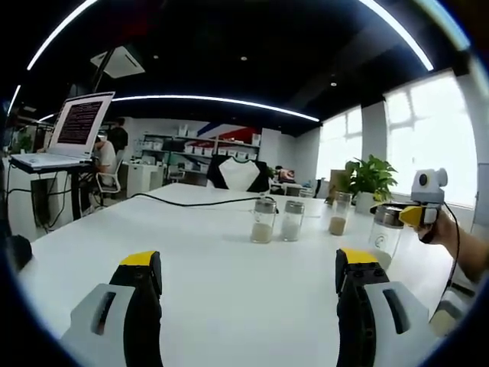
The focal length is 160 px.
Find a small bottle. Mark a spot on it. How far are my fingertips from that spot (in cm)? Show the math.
Where the fingertips would meet: pixel (246, 244), depth ≈ 12.4 cm
Small bottle: pixel (265, 206), depth ≈ 31.8 cm
Ahead = object depth - fingertip depth = 31.8 - 12.4 = 19.4 cm
Right of the fingertips ≈ 3.4 cm
Down from the fingertips ≈ -0.1 cm
Distance = √(ahead² + right² + down²) = √(19.4² + 3.4² + (-0.1)²) = 19.7 cm
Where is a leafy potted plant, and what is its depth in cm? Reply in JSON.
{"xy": [369, 177], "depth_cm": 76.1}
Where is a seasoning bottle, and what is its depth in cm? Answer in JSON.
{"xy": [341, 204], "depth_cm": 39.3}
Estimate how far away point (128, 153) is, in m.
4.379
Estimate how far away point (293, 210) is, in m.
0.342
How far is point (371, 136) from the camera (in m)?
2.201
